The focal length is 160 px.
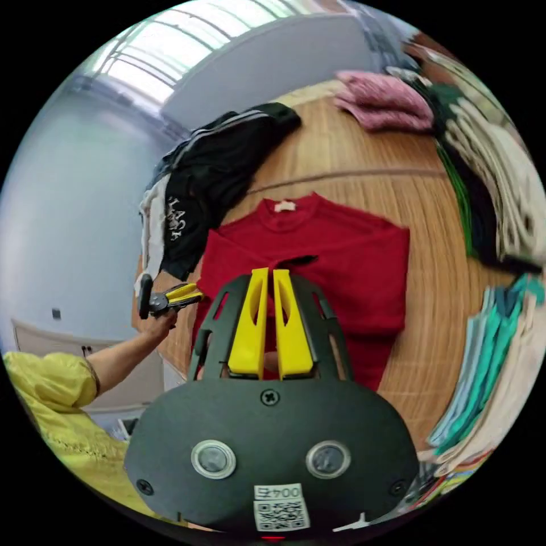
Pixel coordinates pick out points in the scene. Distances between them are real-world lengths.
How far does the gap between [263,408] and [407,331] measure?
33.7cm

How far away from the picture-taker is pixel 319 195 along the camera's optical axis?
1.246 feet

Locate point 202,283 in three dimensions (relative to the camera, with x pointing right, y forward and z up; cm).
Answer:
(-23.5, 49.6, -2.0)

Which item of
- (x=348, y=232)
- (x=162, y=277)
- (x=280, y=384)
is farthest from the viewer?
(x=162, y=277)

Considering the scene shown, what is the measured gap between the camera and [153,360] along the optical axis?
5.012 feet

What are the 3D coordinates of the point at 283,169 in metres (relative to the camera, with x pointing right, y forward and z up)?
(0.033, 0.457, 0.357)

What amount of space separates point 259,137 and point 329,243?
1.568 feet

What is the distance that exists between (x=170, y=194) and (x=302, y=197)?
536 millimetres

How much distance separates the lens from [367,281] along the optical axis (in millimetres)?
277

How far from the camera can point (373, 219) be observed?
291mm

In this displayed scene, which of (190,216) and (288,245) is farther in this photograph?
(190,216)

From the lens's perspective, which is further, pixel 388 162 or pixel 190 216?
pixel 190 216

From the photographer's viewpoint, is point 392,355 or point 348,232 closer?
point 392,355

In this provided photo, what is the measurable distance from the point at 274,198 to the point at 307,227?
164 mm

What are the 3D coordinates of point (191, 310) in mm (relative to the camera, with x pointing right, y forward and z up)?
(-315, 552, -127)

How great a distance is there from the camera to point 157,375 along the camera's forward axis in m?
1.530

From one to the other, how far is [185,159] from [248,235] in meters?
0.423

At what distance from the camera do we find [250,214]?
478 mm

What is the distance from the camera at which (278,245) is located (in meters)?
0.405

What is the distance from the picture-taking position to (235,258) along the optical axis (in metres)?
0.447

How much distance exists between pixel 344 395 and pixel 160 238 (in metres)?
0.829

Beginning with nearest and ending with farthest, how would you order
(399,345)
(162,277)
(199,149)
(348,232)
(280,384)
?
1. (280,384)
2. (399,345)
3. (348,232)
4. (199,149)
5. (162,277)

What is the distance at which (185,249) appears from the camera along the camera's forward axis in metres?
0.575
